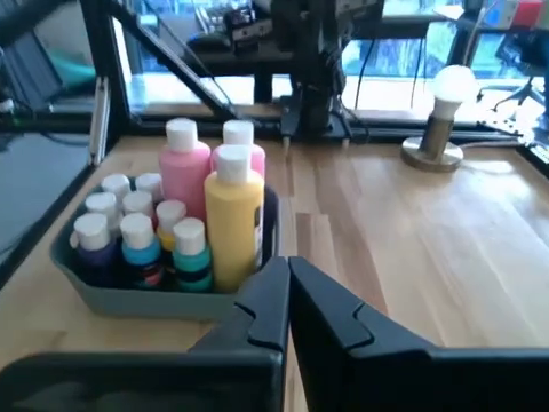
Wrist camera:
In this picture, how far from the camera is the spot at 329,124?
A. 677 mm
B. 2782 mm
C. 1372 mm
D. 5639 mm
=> A. 677 mm
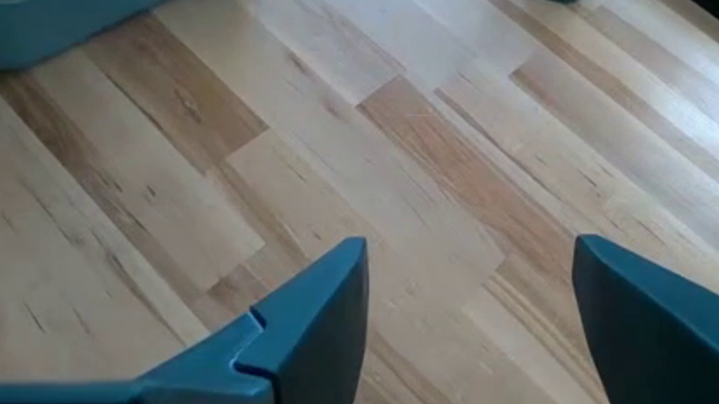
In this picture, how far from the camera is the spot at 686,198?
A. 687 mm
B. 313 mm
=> B. 313 mm
